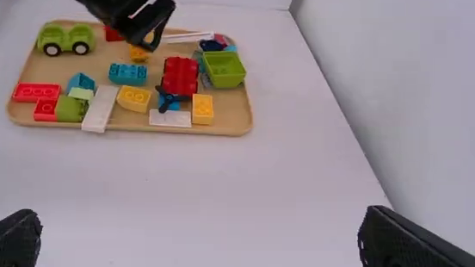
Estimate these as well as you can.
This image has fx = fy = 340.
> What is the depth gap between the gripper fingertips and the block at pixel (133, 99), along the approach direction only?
40.8cm
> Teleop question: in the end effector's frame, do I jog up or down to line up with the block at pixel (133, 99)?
down
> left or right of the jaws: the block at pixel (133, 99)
left
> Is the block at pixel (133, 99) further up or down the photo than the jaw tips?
up
